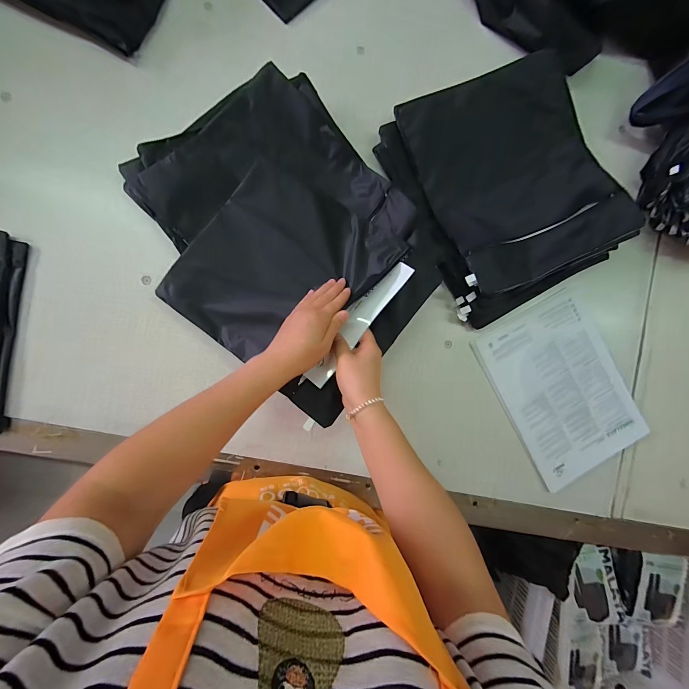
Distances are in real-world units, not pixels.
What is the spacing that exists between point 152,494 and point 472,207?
22.51 inches

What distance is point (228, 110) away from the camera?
0.461 metres

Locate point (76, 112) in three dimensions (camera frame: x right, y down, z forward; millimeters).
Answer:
(-394, -341, 457)

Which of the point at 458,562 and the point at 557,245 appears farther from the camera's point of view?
the point at 557,245

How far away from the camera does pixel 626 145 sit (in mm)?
545

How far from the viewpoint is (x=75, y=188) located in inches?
17.91

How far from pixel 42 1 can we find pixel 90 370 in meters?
0.528

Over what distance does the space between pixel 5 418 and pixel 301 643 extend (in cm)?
53.4

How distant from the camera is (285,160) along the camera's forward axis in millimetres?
478

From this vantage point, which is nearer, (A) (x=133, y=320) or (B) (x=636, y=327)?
(A) (x=133, y=320)

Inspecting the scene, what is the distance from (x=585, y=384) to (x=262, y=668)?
593 mm

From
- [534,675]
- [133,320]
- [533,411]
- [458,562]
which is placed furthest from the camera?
[533,411]

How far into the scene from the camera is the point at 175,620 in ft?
0.568

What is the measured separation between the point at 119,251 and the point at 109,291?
0.206ft

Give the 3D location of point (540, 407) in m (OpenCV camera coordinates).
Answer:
(0.333, 0.107, 0.528)

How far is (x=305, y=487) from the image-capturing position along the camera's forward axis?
0.415 m

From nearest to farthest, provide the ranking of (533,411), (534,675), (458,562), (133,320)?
1. (534,675)
2. (458,562)
3. (133,320)
4. (533,411)

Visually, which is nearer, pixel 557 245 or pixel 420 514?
pixel 420 514

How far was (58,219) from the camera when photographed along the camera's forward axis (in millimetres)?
456

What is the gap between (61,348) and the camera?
455mm

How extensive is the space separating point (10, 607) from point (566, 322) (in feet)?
2.283

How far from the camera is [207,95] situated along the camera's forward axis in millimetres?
502

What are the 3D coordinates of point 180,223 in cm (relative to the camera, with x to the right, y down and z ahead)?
(-24.1, -17.8, 45.6)
